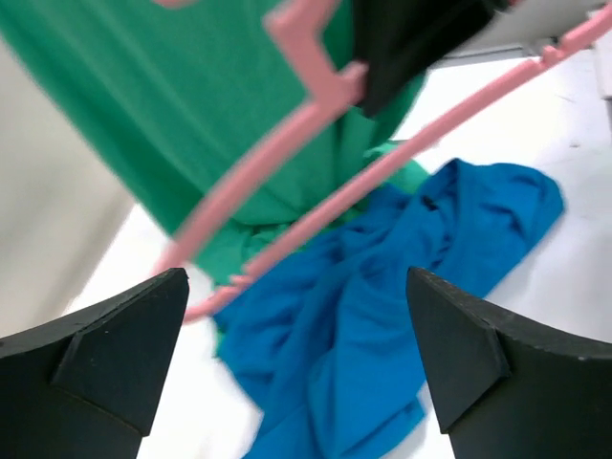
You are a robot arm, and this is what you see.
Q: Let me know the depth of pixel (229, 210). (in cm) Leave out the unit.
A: 23.4
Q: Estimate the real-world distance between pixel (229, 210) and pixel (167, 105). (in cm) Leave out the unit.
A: 21.3
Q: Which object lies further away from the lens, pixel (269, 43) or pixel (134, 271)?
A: pixel (134, 271)
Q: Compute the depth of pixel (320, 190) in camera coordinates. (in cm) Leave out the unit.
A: 40.8
